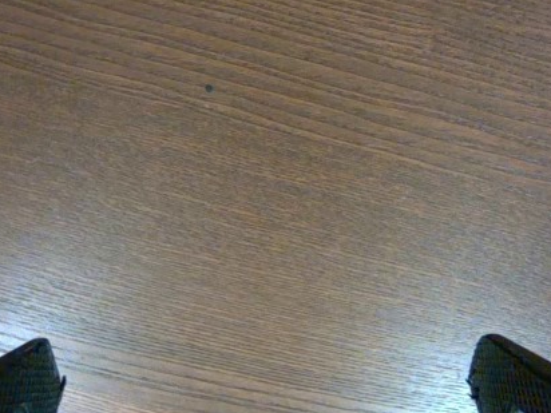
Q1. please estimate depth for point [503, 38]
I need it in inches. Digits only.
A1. 7.9

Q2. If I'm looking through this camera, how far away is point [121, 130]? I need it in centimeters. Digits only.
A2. 22.3

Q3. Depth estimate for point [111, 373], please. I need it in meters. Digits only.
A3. 0.253

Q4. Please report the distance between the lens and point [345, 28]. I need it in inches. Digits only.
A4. 8.1

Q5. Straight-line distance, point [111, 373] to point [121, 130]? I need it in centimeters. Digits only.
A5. 14.2

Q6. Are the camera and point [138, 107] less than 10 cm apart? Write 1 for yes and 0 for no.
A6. 0

